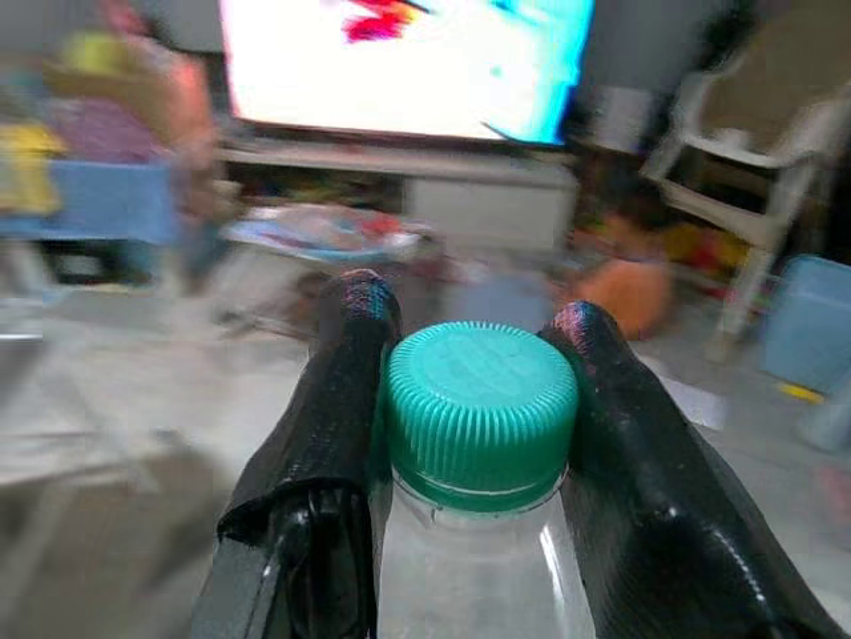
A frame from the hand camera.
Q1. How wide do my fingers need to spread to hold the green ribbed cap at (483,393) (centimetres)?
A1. 2.5 centimetres

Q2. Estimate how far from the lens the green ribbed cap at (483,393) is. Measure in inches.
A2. It's 2.8 inches away.

